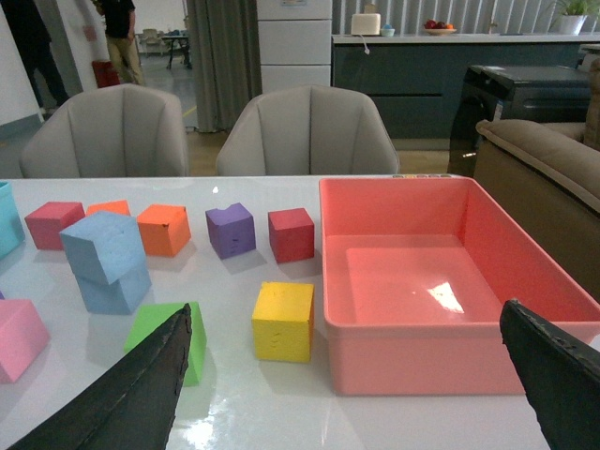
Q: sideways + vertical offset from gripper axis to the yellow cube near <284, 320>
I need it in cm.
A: left: 2.5, then down: 20.1
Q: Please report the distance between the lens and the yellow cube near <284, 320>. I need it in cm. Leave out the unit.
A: 38.1
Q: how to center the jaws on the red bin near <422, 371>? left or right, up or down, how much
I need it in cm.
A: right: 10.5, then down: 21.8
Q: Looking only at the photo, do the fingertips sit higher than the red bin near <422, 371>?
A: yes
